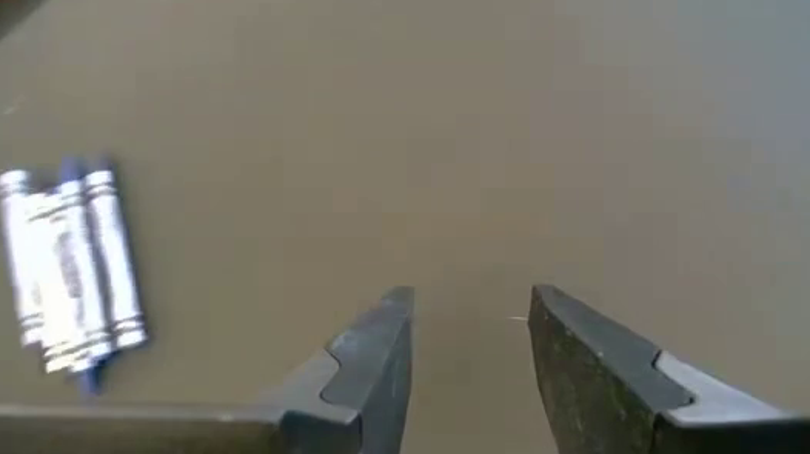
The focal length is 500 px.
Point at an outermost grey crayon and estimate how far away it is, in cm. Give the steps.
Pixel: (100, 180)
Opposite edges: (96, 166), (132, 345)
Apparent size = sqrt((132 - 96)^2 + (345 - 166)^2) = 183 px
Actual size: about 8.2 cm
Depth = focal length * actual size / apparent size = 500 * 8.2 / 183 = 22.4 cm
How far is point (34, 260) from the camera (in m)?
0.214
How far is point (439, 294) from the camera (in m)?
0.201
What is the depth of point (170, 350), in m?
0.208
